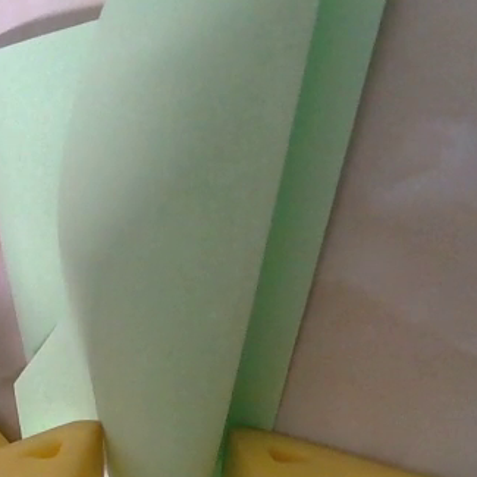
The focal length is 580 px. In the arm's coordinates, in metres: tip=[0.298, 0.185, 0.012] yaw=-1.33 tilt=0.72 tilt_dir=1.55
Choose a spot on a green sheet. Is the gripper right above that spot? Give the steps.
Green sheet: at (179, 124)
Going straight down, the gripper lands at: (175, 450)
Error right in the image: about 0.006 m
Error up in the image: about 0.053 m
Image right, in the arm's axes = (cos(yaw), sin(yaw)) = (cos(-1.33), sin(-1.33)) = (0.238, -0.971)
Image up, in the arm's axes = (-sin(yaw), cos(yaw)) = (0.971, 0.238)
Move = error right * image right + error up * image up = 0.006 * (0.238, -0.971) + 0.053 * (0.971, 0.238) = (0.053, 0.007) m
Goal = tip + move = (0.298, 0.185) + (0.053, 0.007) = (0.351, 0.192) m
Length of the move = sqrt(0.053^2 + 0.007^2) = 0.053 m
Lined up (within 0.02 m)? 0.053 >= 0.02, so no
